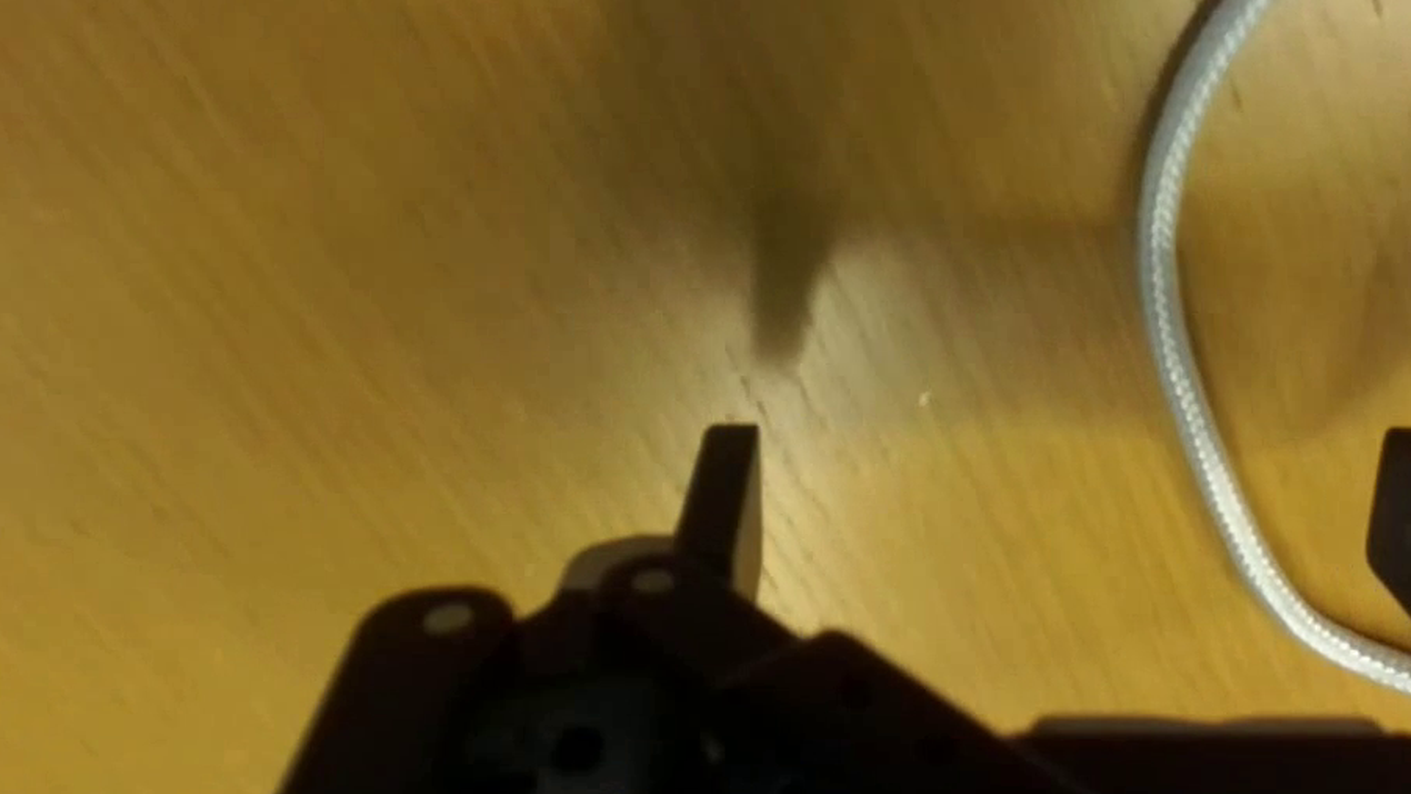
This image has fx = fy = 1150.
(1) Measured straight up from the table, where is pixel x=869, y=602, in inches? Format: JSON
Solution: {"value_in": 0.0}
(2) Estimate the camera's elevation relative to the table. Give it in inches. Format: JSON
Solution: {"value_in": 6.5}
